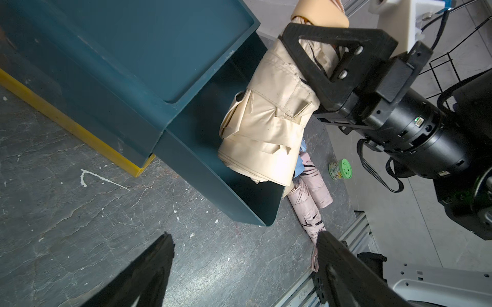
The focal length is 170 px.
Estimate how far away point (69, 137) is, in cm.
25.3
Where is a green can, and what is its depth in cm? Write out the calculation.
Position in the image: (340, 168)
Opposite edges: (329, 172), (351, 167)
Apparent size = √((351 − 329)² + (172 − 167)²) = 23 px
True size ≈ 7.9 cm
Distance from the camera = focal length × true size ÷ apparent size = 170 × 7.9 ÷ 23 = 58.4 cm
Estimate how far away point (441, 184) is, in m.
0.171
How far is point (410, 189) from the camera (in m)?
0.605
